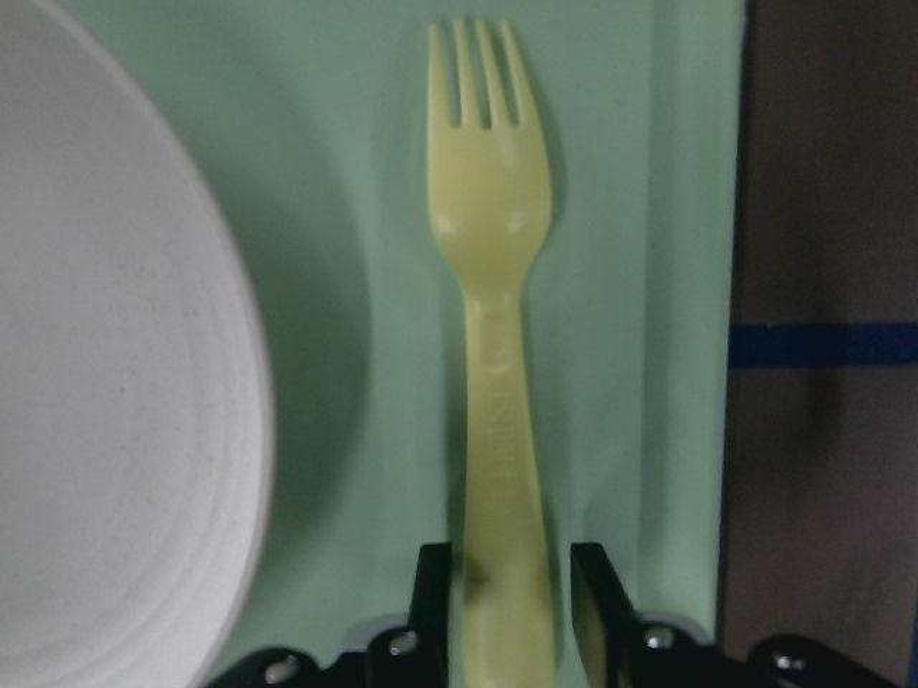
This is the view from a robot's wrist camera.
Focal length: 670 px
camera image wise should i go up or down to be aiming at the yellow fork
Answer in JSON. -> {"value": "up"}
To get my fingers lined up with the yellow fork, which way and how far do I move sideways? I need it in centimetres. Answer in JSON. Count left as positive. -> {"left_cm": 0.6}
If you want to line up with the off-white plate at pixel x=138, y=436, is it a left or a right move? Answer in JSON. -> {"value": "left"}
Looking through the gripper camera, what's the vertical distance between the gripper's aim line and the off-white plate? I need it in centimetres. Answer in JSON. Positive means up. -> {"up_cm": 3.7}
